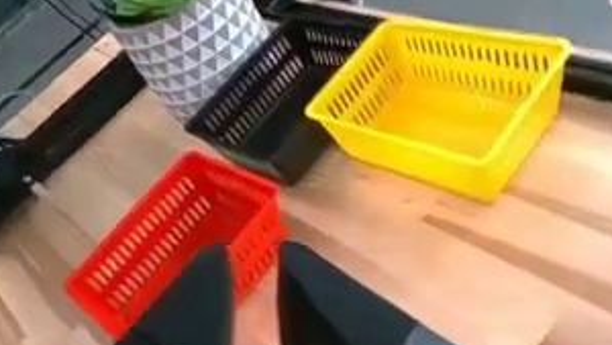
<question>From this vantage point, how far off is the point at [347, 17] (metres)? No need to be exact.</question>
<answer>around 0.64 m</answer>
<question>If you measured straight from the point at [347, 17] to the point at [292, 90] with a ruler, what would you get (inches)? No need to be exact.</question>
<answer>around 3 in</answer>
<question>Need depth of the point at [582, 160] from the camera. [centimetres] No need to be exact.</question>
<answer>around 47 cm</answer>
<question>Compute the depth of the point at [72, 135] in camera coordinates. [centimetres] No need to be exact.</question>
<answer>around 74 cm</answer>
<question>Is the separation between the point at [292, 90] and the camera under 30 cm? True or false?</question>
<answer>false</answer>
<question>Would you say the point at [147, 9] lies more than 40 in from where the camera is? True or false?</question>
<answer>false</answer>
